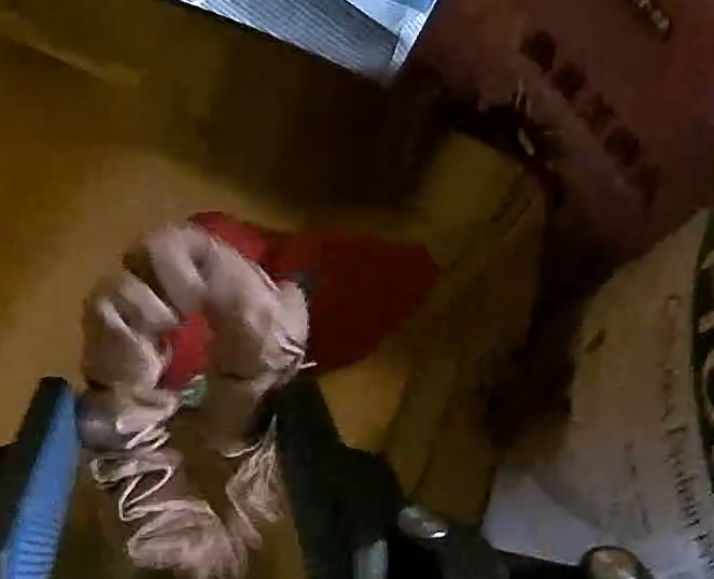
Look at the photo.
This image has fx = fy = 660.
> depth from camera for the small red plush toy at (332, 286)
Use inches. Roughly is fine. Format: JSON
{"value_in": 8}
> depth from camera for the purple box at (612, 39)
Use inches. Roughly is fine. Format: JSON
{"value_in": 7}
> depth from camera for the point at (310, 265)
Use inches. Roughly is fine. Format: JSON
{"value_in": 8}
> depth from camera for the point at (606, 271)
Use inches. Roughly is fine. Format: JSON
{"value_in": 8}
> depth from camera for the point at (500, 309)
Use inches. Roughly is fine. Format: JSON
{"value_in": 8}
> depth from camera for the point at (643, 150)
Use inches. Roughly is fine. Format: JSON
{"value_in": 7}
